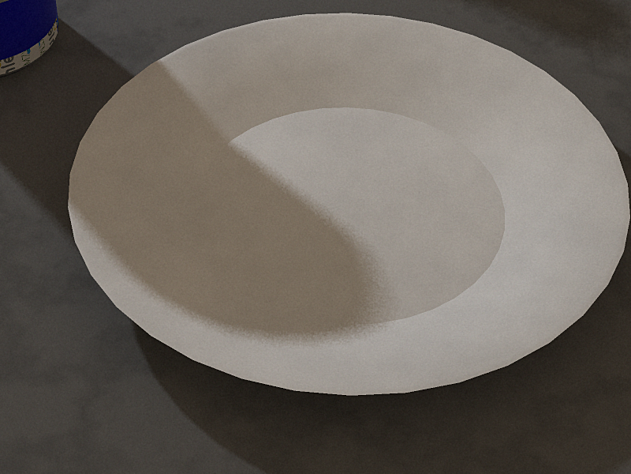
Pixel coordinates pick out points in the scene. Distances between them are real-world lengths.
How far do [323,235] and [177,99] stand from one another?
99mm

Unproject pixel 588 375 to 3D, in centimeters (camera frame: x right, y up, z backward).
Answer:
(10.4, -5.2, -57.4)

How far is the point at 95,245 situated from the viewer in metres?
0.593

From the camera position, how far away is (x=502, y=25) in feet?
2.399

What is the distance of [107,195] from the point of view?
0.618 meters

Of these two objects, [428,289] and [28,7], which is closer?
[428,289]

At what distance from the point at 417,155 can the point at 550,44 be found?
4.28 inches

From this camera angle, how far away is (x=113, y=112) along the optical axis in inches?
25.60

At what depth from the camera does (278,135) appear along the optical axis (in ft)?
2.181

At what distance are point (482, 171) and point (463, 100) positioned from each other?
0.041m

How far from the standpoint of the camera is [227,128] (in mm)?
665

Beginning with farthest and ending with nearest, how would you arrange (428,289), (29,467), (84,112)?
1. (84,112)
2. (428,289)
3. (29,467)

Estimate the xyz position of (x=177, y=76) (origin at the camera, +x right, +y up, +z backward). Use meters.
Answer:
(-0.061, 0.071, -0.672)

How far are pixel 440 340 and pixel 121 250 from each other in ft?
0.429

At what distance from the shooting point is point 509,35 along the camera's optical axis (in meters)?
0.726

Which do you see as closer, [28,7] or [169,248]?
[169,248]

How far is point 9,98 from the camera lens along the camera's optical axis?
2.253ft
